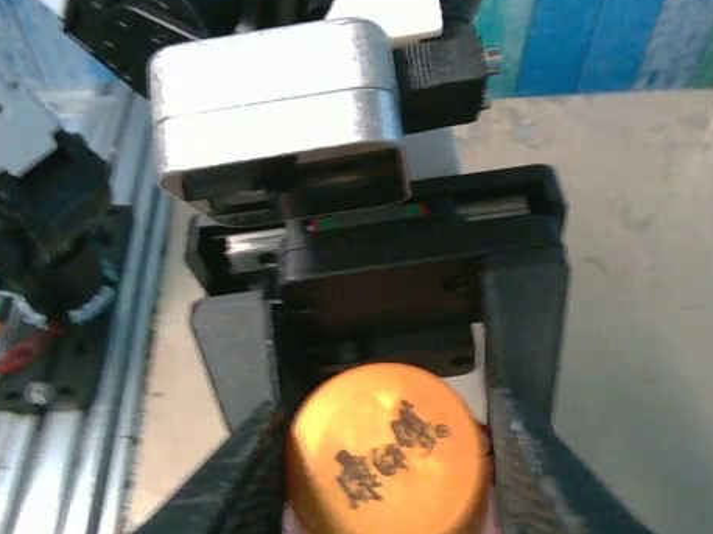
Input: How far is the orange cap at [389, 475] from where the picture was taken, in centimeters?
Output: 8.7 cm
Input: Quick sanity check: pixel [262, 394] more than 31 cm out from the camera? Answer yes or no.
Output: no
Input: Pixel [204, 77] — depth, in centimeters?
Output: 9.8 cm
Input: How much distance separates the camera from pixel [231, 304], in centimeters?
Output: 14.8 cm
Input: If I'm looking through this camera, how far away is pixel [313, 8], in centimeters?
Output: 19.3 cm
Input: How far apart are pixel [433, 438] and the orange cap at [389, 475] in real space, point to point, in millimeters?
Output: 8 mm
